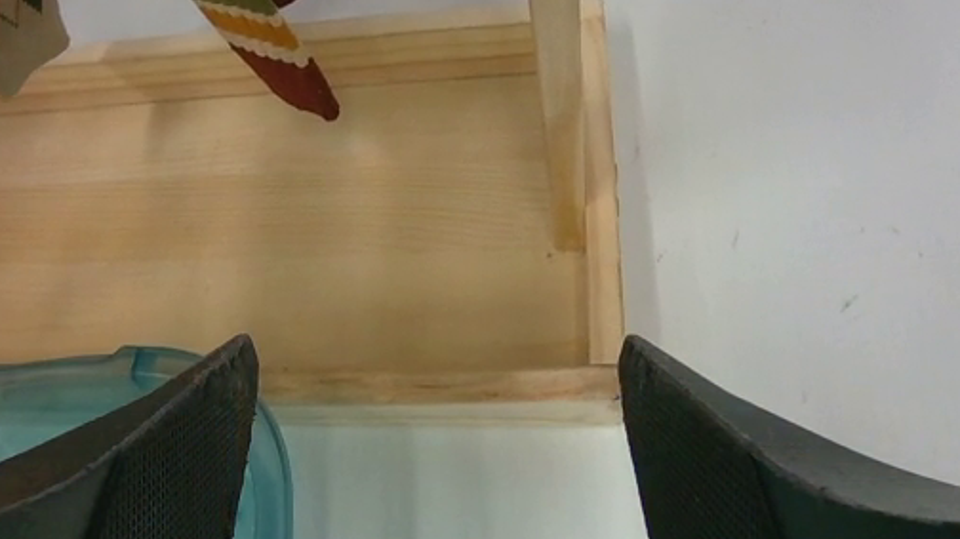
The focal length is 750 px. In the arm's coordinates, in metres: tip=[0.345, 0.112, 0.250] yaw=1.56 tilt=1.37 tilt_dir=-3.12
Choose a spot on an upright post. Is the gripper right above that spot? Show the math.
Upright post: pixel (547, 2)
Spot straight below the gripper: (529, 526)
Offset right in the image ≈ 0.031 m
Offset up in the image ≈ 0.134 m
Image right, in the arm's axes = (cos(yaw), sin(yaw)) = (cos(1.56), sin(1.56)) = (0.011, 1.000)
Image up, in the arm's axes = (-sin(yaw), cos(yaw)) = (-1.000, 0.011)
Move = offset right · image right + offset up · image up = 0.031 · (0.011, 1.000) + 0.134 · (-1.000, 0.011) = (-0.134, 0.032) m
Goal = tip + move = (0.345, 0.112) + (-0.134, 0.032) = (0.211, 0.144) m
Length of the move = √((-0.134)² + 0.032²) = 0.138 m
Lined up (within 0.02 m)? 0.138 ≥ 0.02, so no
